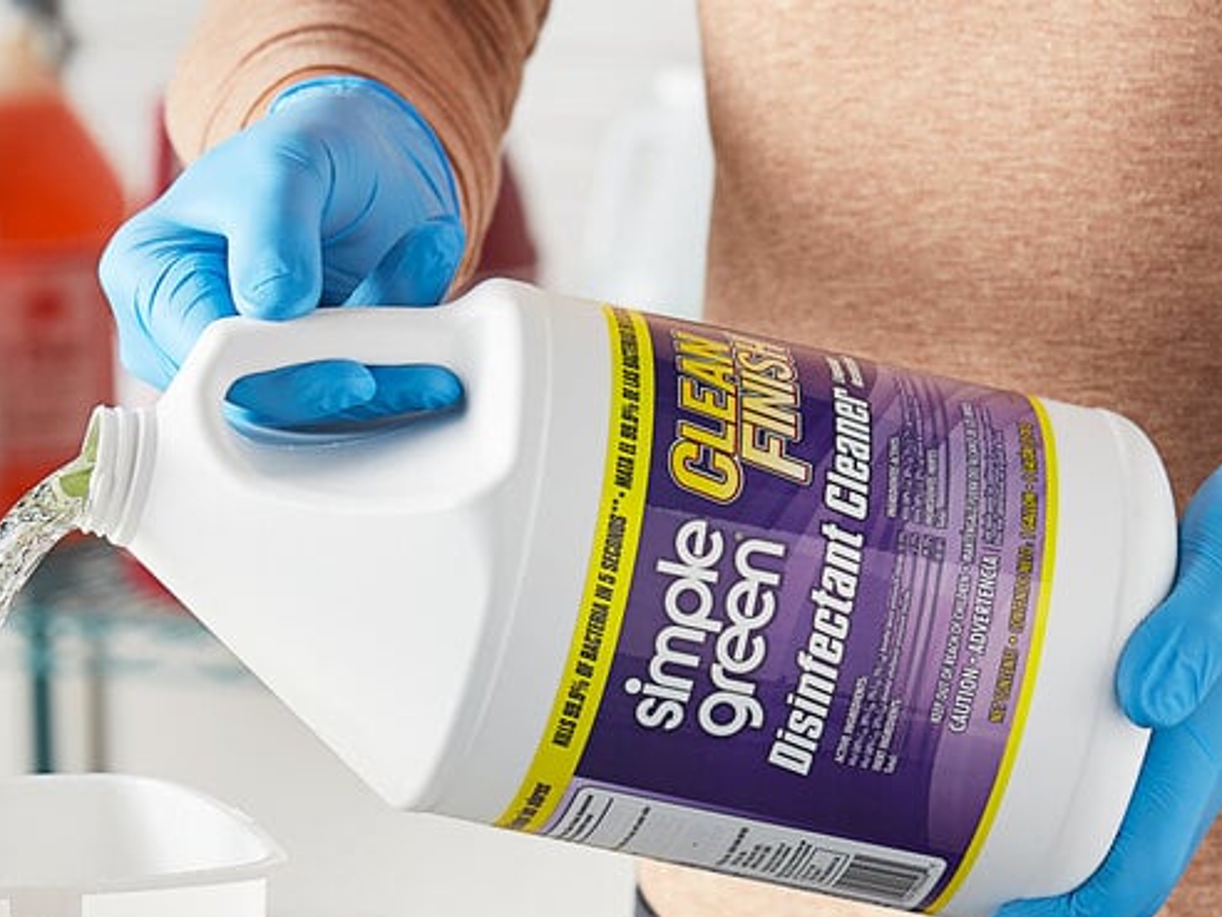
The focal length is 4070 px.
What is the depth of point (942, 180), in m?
1.356
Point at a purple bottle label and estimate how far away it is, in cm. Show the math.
Pixel: (798, 620)
Edge pixels: (753, 873), (843, 356)
Apparent span = √((843 − 753)² + (873 − 356)²) = 525 px
Physical span ≈ 14.2 cm
Distance from the camera = focal length × physical span / apparent span = 4070 × 14.2 / 525 = 110.1 cm
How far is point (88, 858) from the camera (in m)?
1.234
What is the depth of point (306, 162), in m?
1.213
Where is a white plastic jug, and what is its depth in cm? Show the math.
Pixel: (681, 595)
Edge pixels: (93, 475), (1106, 677)
Apparent span = √((1106 − 93)² + (677 − 475)²) = 1033 px
Physical span ≈ 27.9 cm
Distance from the camera = focal length × physical span / apparent span = 4070 × 27.9 / 1033 = 109.9 cm
